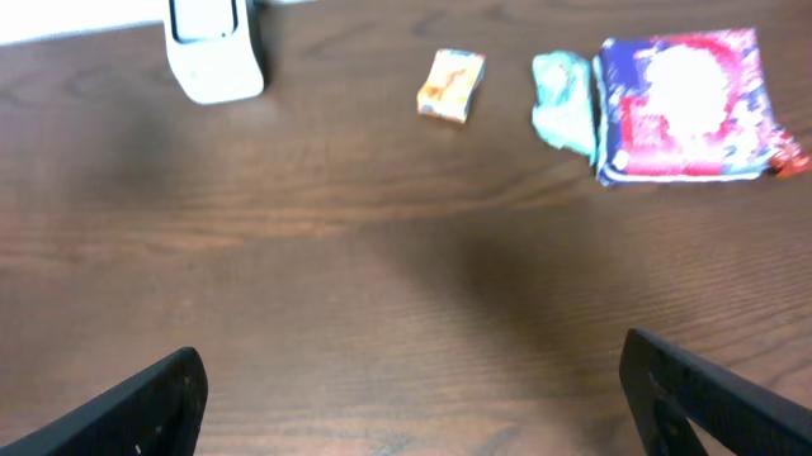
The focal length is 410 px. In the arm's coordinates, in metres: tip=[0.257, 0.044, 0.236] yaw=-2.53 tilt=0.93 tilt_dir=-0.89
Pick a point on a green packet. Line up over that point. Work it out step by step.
Green packet: pixel (562, 112)
Spot straight below the gripper: (430, 428)
Error right in the picture ≈ 0.129 m
Error up in the picture ≈ 0.262 m
Picture right, in the arm's axes = (cos(yaw), sin(yaw)) = (cos(-2.53), sin(-2.53)) = (-0.819, -0.574)
Picture up, in the arm's axes = (-sin(yaw), cos(yaw)) = (0.574, -0.819)
Move = error right × picture right + error up × picture up = 0.129 × (-0.819, -0.574) + 0.262 × (0.574, -0.819) = (0.045, -0.289) m
Target = tip + move = (0.257, 0.044) + (0.045, -0.289) = (0.302, -0.245) m
Distance to move = √(0.045² + (-0.289)²) = 0.292 m
Lined up before the move (within 0.02 m)? 0.292 ≥ 0.02, so no
